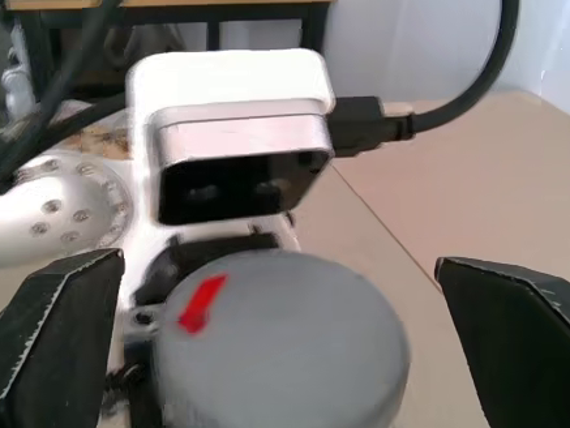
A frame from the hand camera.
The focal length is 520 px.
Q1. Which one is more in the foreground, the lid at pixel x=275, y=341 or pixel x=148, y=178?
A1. the lid at pixel x=275, y=341

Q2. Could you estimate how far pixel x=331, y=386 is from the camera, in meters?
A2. approx. 0.09 meters

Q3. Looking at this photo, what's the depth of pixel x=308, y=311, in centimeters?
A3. approx. 10 centimeters

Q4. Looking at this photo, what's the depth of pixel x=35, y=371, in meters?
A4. approx. 0.06 meters

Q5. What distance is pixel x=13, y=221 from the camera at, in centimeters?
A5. approx. 21 centimeters

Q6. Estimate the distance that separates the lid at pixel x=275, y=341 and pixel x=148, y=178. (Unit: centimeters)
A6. approx. 5 centimeters

